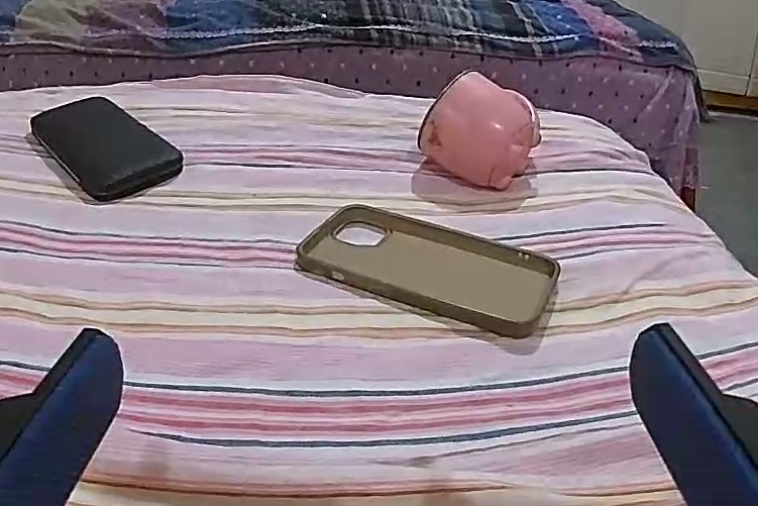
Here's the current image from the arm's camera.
### Please work out how wide the pink piggy toy near (x=481, y=130) is.
Options: 4.4 centimetres | 8.2 centimetres
8.2 centimetres

### Which of these two is further from the camera: the tan phone case near (x=486, y=285), the pink piggy toy near (x=481, y=130)?
Options: the tan phone case | the pink piggy toy
the pink piggy toy

### From the tan phone case near (x=486, y=285), how far is the pink piggy toy near (x=481, y=130)?
Options: 3.9 centimetres | 13.8 centimetres | 7.3 centimetres | 2.0 centimetres
13.8 centimetres

